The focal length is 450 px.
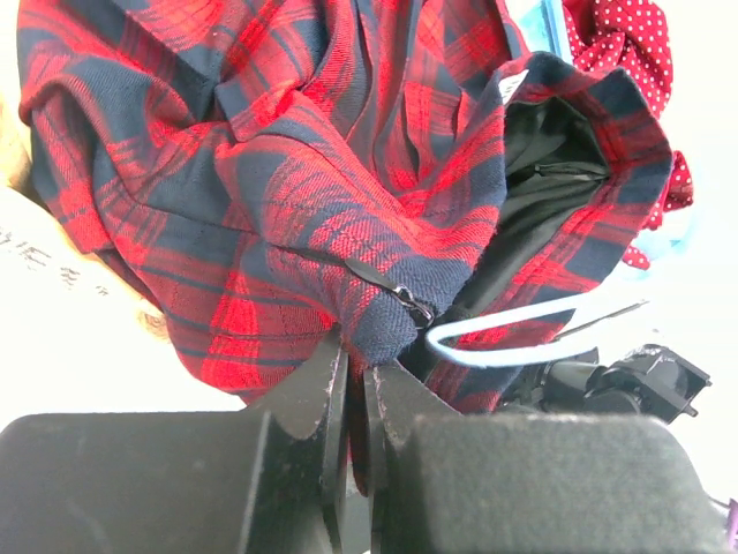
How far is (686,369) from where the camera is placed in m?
0.419

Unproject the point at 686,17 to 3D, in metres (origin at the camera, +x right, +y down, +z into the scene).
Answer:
(0.428, -0.345, 0.586)

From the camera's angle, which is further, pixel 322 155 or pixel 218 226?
pixel 218 226

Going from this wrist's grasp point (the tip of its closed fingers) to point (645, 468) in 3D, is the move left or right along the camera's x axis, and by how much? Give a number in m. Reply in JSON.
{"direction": "right", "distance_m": 0.022}

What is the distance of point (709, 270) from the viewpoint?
0.619m

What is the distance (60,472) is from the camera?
0.032 metres

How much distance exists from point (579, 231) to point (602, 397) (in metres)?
0.196

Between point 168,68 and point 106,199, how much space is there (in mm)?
85

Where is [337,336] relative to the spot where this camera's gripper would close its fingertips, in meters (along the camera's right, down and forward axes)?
(-0.005, -0.002, -0.022)

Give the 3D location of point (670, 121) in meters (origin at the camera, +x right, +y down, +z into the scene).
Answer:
(0.429, -0.220, 0.617)

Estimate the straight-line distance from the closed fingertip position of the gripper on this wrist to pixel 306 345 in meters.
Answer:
0.035

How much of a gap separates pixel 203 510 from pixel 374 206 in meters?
0.121

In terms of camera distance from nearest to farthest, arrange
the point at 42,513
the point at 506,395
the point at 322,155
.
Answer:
1. the point at 42,513
2. the point at 322,155
3. the point at 506,395

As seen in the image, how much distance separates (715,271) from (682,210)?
11.6 centimetres

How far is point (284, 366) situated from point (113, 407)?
0.175 m

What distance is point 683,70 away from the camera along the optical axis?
0.597 m

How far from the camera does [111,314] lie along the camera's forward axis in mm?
291

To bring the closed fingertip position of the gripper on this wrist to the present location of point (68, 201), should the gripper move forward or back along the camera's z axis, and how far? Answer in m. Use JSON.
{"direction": "forward", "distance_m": 0.083}

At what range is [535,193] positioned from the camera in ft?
1.149

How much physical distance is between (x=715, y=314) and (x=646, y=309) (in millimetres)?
83

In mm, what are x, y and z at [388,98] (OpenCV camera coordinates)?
(19, -121, 299)

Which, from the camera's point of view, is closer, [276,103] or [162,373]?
[276,103]

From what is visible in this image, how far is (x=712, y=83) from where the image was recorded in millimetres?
575

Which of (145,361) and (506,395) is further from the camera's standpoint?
(506,395)

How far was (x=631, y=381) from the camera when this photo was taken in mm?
417

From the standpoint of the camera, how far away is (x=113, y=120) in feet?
0.729

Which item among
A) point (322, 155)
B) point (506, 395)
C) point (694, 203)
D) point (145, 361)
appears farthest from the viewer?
point (694, 203)
